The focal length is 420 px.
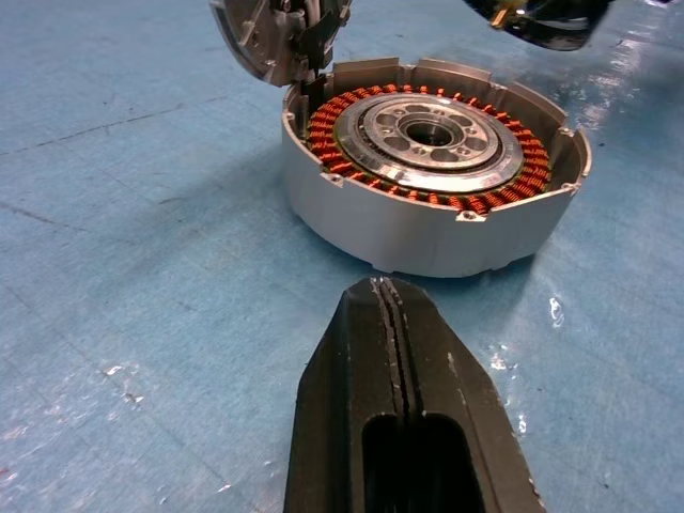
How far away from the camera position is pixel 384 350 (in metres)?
0.071

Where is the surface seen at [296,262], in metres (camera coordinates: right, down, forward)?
(-0.014, 0.001, 0.128)

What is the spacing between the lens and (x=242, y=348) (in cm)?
10.5

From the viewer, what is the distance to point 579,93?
244 mm

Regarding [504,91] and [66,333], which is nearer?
[66,333]

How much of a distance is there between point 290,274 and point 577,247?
0.100 meters

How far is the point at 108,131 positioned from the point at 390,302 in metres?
0.141

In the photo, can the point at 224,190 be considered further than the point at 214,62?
No

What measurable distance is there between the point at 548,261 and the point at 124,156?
0.507 feet

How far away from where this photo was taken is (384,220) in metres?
0.107

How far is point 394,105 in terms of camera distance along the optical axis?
0.485 ft

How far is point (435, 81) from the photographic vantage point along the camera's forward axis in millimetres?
166

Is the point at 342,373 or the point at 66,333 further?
the point at 66,333

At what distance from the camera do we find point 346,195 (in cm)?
10.7

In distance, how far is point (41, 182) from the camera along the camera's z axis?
14.0 cm

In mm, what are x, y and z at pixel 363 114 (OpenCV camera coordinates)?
(7, -49, 142)

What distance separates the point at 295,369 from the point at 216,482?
0.030 metres

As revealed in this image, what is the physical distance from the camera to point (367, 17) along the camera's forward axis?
300 millimetres

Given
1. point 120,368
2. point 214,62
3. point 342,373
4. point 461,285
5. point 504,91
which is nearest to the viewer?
point 342,373

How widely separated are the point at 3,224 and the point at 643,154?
10.20 inches

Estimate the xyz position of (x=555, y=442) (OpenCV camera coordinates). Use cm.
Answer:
(4.9, 4.2, 9.6)

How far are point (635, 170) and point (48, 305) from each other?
0.749ft

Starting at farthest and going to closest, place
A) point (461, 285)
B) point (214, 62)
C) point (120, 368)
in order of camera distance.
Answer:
1. point (214, 62)
2. point (461, 285)
3. point (120, 368)
